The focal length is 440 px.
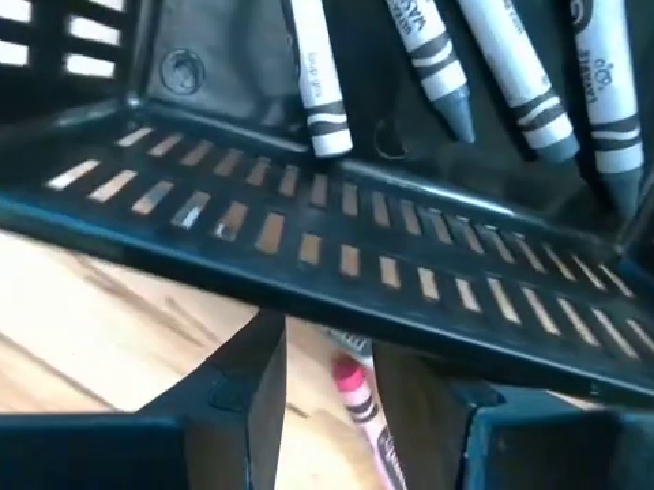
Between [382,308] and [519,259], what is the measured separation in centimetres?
5.1

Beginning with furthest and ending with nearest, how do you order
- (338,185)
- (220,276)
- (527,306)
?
(338,185)
(527,306)
(220,276)

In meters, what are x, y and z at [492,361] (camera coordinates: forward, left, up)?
(0.066, -0.024, -0.017)

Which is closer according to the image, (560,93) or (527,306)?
(527,306)

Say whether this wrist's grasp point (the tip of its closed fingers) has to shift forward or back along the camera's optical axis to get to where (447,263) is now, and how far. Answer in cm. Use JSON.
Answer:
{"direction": "back", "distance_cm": 2.4}

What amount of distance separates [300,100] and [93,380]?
0.347ft

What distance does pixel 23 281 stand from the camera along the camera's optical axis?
0.121 metres

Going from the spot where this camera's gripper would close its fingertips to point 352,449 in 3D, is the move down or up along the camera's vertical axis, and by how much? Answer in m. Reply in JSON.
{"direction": "down", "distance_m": 0.047}

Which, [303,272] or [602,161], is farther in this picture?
[602,161]

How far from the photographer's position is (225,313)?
125 millimetres

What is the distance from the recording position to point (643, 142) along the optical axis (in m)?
0.110

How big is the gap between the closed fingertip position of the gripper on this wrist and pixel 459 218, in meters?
0.039

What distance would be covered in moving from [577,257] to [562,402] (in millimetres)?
60

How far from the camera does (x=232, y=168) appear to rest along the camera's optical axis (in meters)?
0.094

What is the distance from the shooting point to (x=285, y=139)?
0.109 meters

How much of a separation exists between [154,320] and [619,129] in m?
0.127

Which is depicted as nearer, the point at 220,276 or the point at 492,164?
the point at 220,276

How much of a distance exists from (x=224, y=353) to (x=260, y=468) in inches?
0.76

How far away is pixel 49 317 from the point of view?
125 mm

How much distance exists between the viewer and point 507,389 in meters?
0.066

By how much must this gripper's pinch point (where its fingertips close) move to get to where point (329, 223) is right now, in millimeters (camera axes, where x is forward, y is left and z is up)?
(-26, 2, 23)

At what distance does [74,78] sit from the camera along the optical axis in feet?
0.287

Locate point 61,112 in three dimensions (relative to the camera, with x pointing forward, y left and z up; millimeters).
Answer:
(85, 54, 27)

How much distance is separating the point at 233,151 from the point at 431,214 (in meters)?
0.049

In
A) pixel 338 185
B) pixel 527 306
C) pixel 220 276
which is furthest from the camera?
pixel 338 185

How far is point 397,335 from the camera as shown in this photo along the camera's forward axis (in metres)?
0.064

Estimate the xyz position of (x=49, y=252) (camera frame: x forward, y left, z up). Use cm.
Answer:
(11.9, 7.9, -0.2)
